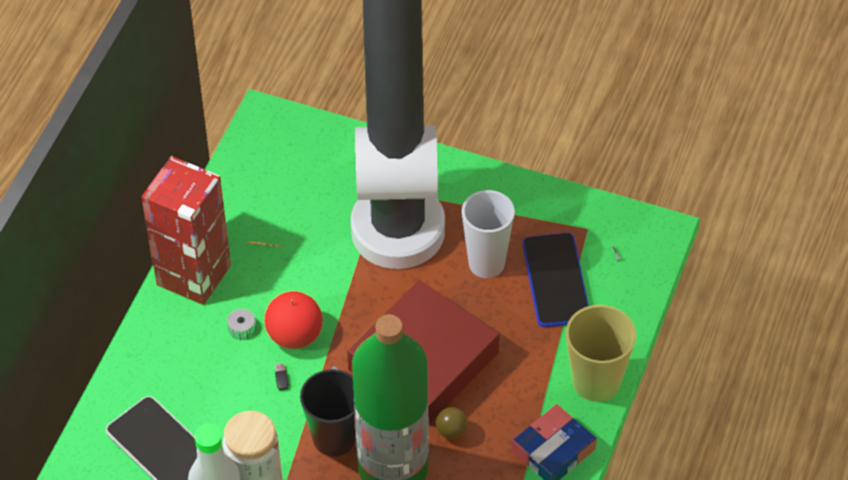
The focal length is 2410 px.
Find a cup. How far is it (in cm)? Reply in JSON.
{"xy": [330, 411], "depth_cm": 301.5}
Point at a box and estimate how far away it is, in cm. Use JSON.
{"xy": [554, 444], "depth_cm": 297.7}
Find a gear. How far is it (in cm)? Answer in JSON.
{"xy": [241, 324], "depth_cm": 309.8}
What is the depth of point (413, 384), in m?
2.782
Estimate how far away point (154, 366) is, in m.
3.084
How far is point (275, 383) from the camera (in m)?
3.067
